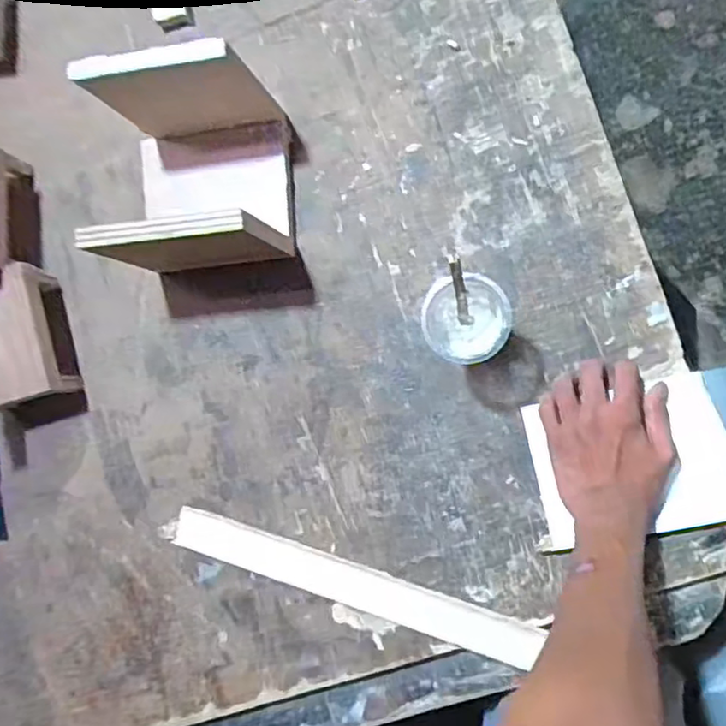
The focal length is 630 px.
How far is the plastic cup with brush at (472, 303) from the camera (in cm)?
54.6
